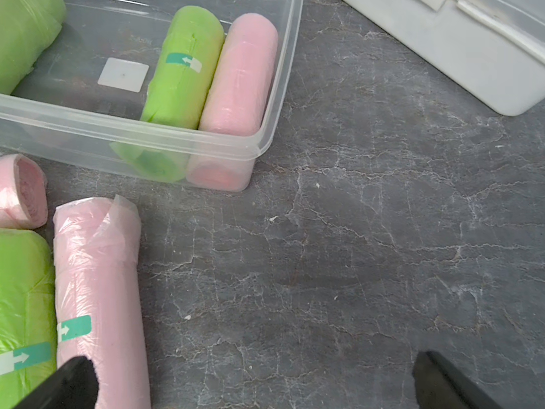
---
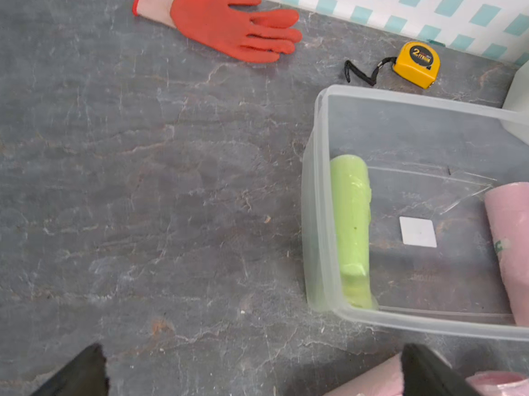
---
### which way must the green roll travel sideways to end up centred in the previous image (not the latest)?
right

